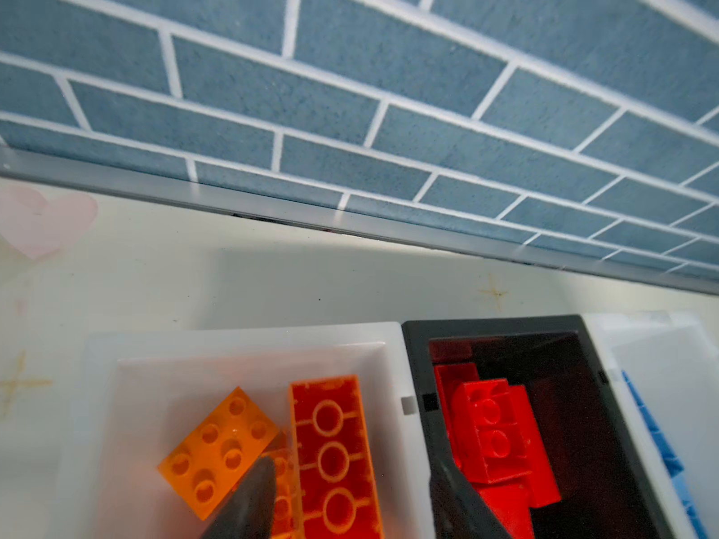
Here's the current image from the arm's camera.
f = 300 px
What's the move from fingertips to the white bin @ [248, 340], per gripper axis? Reply in plain English.
Expressed in the hand's own frame, the displacement to the white bin @ [248, 340] is 4.0 cm left, 1.8 cm up and 3.5 cm forward.

